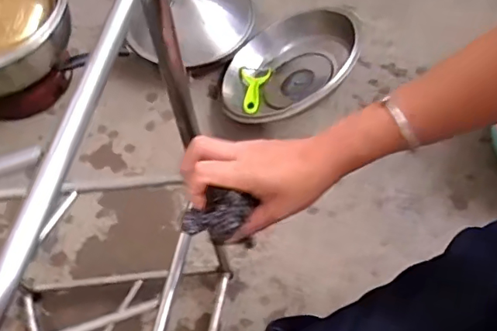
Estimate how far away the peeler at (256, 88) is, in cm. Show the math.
Endpoints: (253, 70), (253, 114)
Real size ≈ 9.9 cm
Size in pixels = 114 - 70 = 44 px
Focal length ≈ 510 px
Distance from the camera = focal length · real size / size in pixels = 510 · 9.9 / 44 = 114.8 cm
